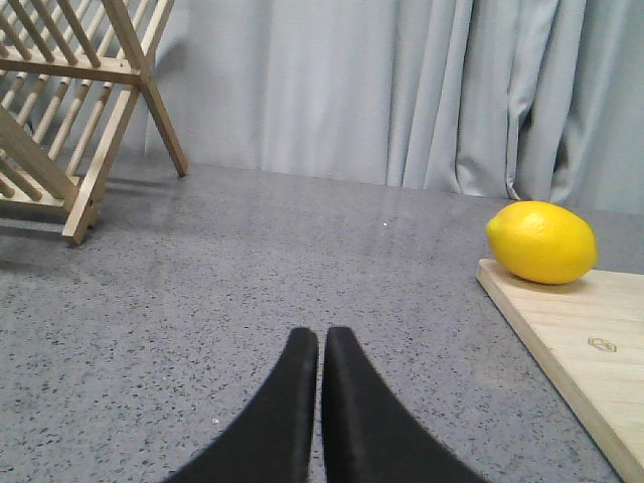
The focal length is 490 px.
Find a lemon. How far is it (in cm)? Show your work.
Pixel: (537, 238)
Edge pixels: (541, 201), (541, 282)
Size in the image = 282 - 201 = 81 px
Actual size ≈ 6.4 cm
Depth = focal length × actual size / size in the image = 490 × 6.4 / 81 = 38.7 cm
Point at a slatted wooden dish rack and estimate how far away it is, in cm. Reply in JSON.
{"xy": [58, 44], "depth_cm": 46.4}
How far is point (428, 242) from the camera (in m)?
0.538
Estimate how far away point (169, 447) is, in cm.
22.9
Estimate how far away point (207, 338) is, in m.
0.315
